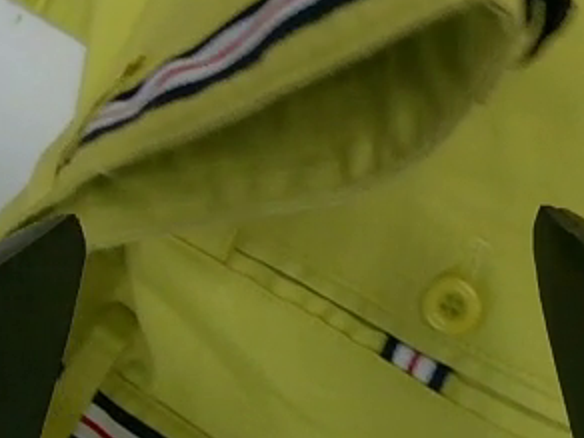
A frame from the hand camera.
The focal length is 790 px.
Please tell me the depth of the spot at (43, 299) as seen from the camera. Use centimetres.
13.5 cm.
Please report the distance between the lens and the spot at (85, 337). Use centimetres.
26.2 cm.
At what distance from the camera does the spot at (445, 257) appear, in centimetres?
20.5 cm.
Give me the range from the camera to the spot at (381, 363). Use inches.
8.6 in.
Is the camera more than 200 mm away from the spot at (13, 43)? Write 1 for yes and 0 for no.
1
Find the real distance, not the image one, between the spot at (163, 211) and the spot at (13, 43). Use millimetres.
166 mm.
